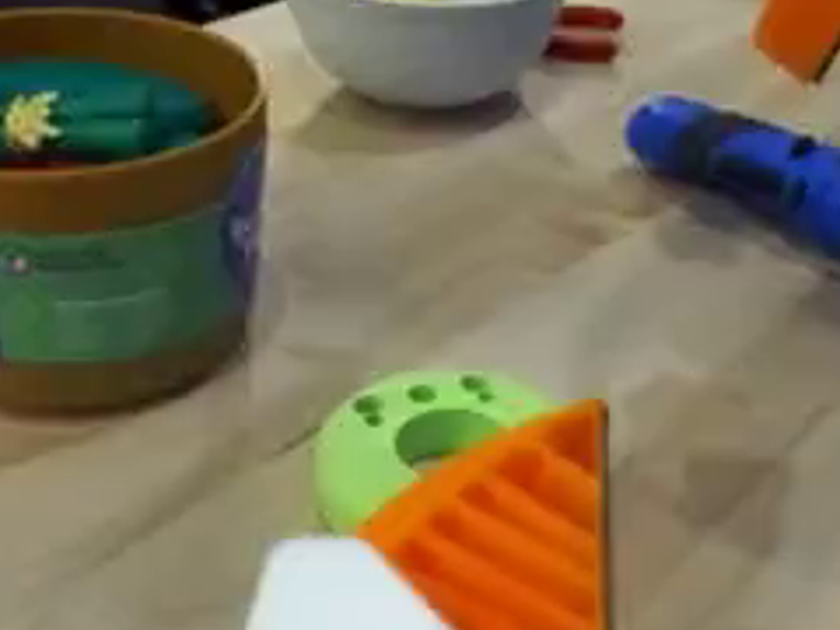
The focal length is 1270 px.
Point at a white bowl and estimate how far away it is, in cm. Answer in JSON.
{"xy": [449, 50], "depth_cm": 61.7}
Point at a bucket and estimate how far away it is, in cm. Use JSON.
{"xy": [68, 274], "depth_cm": 40.2}
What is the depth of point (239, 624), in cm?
37.4
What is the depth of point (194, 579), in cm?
38.8
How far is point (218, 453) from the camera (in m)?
0.436
